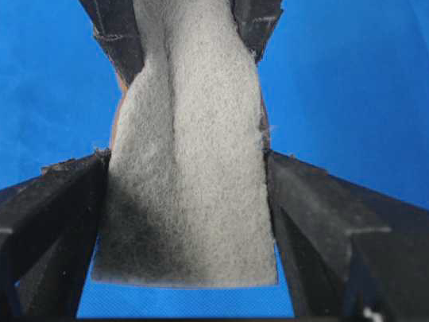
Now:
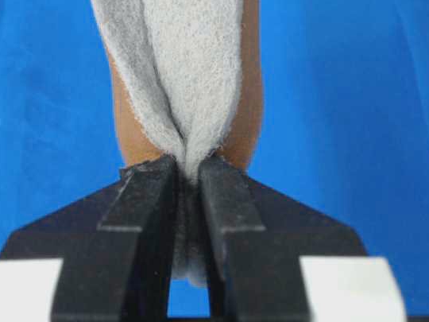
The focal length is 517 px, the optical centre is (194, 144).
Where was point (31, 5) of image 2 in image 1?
[24, 17]
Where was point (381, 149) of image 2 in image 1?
[402, 152]
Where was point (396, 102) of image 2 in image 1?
[415, 100]
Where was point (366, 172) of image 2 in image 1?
[387, 179]
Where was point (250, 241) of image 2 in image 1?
on the gripper
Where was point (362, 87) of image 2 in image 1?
[378, 87]
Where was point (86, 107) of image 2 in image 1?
[86, 123]
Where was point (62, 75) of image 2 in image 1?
[59, 90]
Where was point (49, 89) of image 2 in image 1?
[46, 105]
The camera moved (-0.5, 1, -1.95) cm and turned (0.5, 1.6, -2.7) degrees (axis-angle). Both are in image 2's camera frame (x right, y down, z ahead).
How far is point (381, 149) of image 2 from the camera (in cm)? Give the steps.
Same point in image 1: (402, 152)
Lens distortion: small
Without the rotation = (402, 152) rotated by (-0.5, -1.6, 2.7) degrees = (385, 166)
Parallax in y = 166 - 149 = 17 px
Pixels from centre = 166 - 144 = 22 px
Depth = (focal length * move down - pixels from centre * move ahead) / parallax = (517 * 1 - 22 * (-1.95)) / 17 = (517 - (-42.9)) / 17 = 559.9 / 17 = 32.9 cm
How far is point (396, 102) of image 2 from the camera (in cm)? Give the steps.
Same point in image 1: (415, 100)
Lens distortion: small
Without the rotation = (415, 100) rotated by (-0.5, -1.6, 2.7) degrees = (400, 115)
Parallax in y = 115 - 102 = 13 px
Pixels from centre = 115 - 144 = -29 px
Depth = (focal length * move down - pixels from centre * move ahead) / parallax = (517 * 1 - (-29) * (-1.95)) / 13 = (517 - 56.55) / 13 = 460.45 / 13 = 35.4 cm
